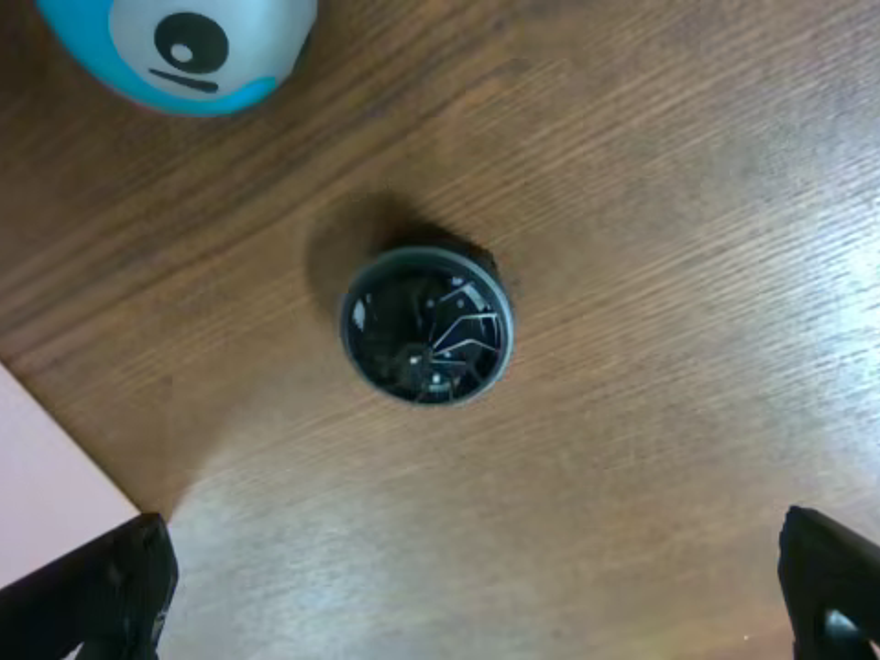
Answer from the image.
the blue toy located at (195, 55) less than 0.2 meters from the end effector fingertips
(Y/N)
Y.
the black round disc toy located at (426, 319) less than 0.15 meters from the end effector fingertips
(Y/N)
Y.
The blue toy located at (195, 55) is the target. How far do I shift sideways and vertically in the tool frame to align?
0.055 meters to the left and 0.072 meters up.
